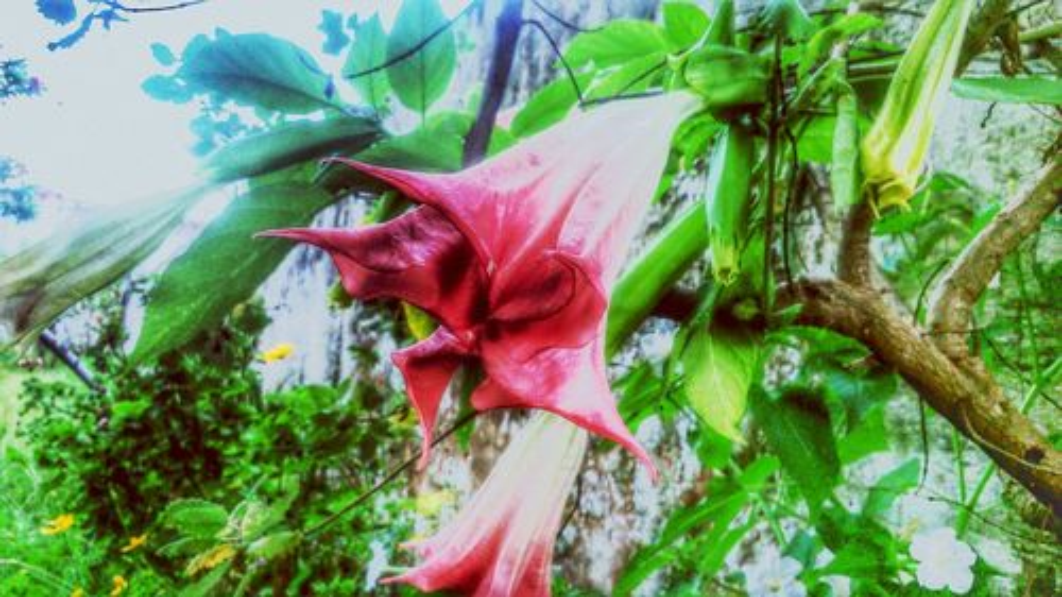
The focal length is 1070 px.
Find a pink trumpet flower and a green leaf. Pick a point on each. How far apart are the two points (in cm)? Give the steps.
Pink trumpet flower: at (517, 260), depth ≈ 52.3 cm
Green leaf: at (224, 266), depth ≈ 67.2 cm
Offset in the image plane ≈ 18.6 cm
Depth offset = 67.2 - 52.3 = 14.9 cm
Total distance = √(offset in the image plane² + depth offset²) = √(18.6² + 14.9²) = 23.8 cm
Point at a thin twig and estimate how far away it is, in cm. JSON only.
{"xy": [387, 479], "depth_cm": 83.1}
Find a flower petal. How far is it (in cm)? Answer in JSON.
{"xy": [406, 264], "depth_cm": 52.1}
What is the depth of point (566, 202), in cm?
56.5
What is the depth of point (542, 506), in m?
0.630
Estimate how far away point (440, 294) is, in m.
0.521
